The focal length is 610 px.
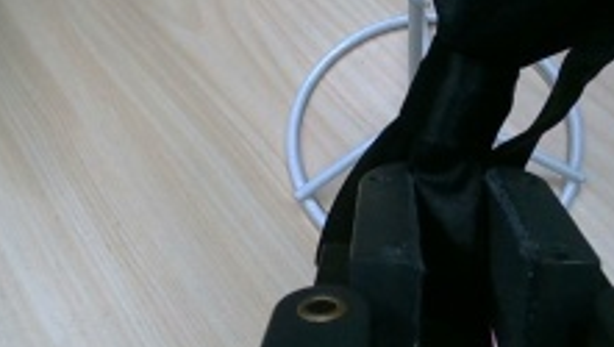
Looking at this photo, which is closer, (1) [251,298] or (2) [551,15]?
(2) [551,15]

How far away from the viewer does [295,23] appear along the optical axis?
1.044ft

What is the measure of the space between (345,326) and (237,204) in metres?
0.22

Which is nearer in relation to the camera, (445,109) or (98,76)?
(445,109)

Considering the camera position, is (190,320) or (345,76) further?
(345,76)

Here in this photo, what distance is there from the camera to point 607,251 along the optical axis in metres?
0.24

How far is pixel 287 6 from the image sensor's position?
324mm

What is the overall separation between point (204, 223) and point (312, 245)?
1.99 inches

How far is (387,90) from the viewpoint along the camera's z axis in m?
0.29

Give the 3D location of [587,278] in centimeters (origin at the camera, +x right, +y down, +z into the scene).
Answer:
(3.4, 1.3, 6.8)

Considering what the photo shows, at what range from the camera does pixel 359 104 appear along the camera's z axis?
0.955 feet

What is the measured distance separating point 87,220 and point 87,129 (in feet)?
0.16

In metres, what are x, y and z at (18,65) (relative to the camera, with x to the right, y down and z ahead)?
(-0.146, -0.056, 0.335)

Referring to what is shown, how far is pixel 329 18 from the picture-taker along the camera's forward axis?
317mm

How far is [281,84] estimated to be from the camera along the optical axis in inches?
11.96

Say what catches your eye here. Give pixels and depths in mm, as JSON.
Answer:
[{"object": "black strap", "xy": [462, 123], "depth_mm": 95}]

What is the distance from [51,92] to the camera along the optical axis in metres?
0.32

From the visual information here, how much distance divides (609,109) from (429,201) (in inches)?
8.52
